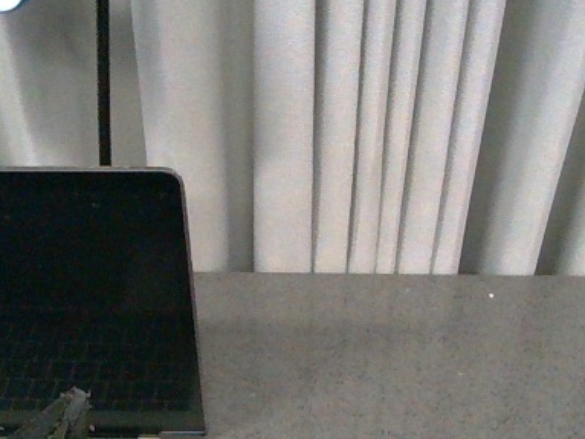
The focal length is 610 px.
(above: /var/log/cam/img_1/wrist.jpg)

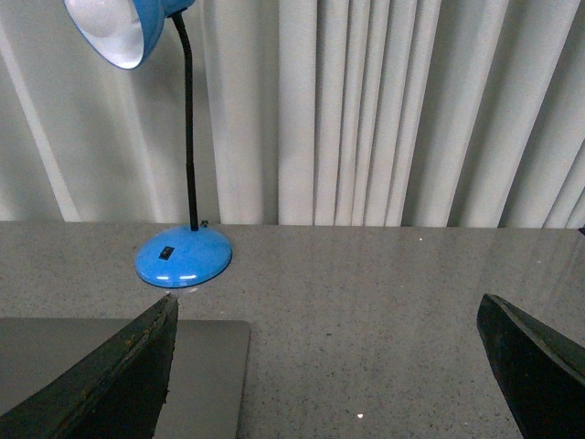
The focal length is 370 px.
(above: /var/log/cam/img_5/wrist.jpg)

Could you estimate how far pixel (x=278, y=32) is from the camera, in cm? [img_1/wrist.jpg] 51.0 centimetres
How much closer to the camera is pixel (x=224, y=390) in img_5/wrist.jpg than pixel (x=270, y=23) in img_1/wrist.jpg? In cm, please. 16.2 centimetres
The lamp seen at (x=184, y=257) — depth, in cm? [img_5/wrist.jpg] 50.7 centimetres
